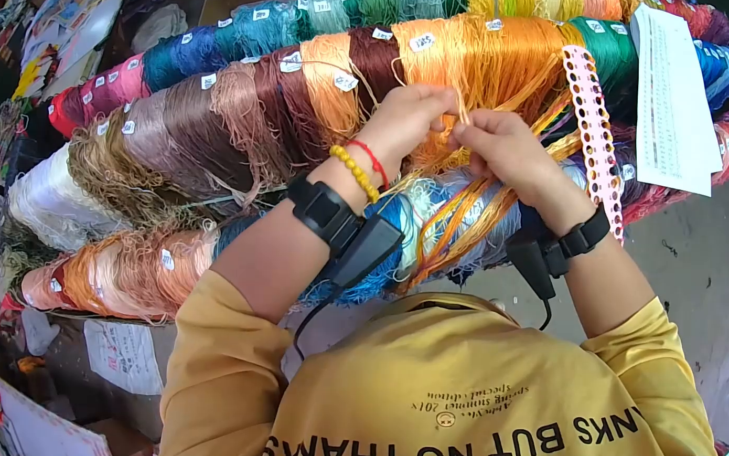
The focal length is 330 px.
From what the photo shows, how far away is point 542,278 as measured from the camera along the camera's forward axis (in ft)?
0.858

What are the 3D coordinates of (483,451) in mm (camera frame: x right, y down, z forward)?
(65, 134, 148)

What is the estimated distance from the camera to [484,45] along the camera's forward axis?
1.019ft

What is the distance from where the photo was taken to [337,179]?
256mm

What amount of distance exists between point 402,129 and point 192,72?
425 mm

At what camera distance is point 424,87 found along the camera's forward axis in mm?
292

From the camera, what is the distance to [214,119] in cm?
33.1

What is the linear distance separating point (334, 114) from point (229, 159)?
156 mm

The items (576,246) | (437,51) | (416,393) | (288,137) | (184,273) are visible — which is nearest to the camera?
(416,393)

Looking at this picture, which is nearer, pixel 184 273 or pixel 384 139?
pixel 384 139

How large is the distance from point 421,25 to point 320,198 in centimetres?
23.2

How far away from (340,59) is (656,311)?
1.343ft

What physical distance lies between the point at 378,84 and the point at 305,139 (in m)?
0.116

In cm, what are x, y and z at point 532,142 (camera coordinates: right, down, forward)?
(14.4, -7.3, 24.5)

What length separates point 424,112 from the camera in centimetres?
26.2

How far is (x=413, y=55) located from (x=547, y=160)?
0.178m

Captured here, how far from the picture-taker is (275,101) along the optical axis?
335mm

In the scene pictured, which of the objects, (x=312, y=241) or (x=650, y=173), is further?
(x=650, y=173)

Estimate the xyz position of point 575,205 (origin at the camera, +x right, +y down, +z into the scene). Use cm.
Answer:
(17.6, -1.7, 23.1)

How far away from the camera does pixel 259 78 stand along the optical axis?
31.9 centimetres

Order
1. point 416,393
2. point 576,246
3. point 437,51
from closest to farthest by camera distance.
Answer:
point 416,393, point 576,246, point 437,51

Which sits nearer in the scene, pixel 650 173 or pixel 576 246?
pixel 576 246

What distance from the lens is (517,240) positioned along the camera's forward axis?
10.52 inches
